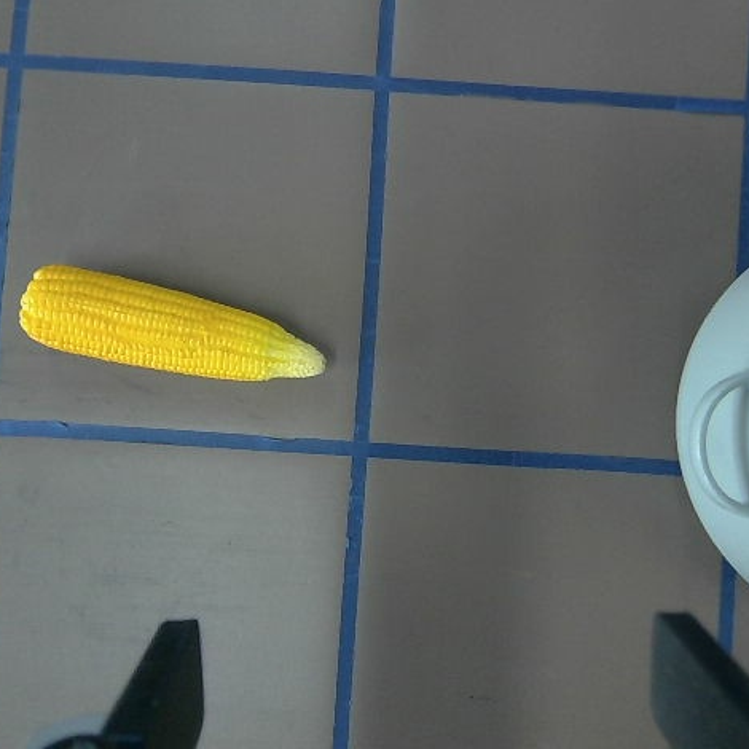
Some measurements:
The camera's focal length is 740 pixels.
Q: How far must the end effector move forward until its tips are level with the corn at [160, 322]?
A: 280 mm
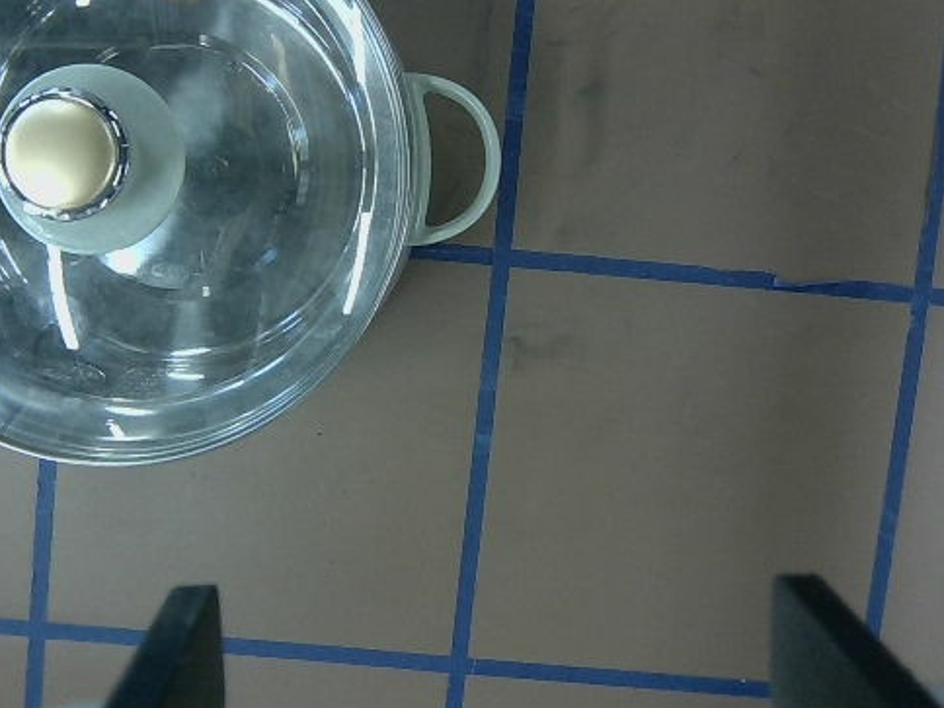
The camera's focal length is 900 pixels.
Q: How far must the end effector move forward until its tips are level with the lid at [244, 188]?
A: 257 mm
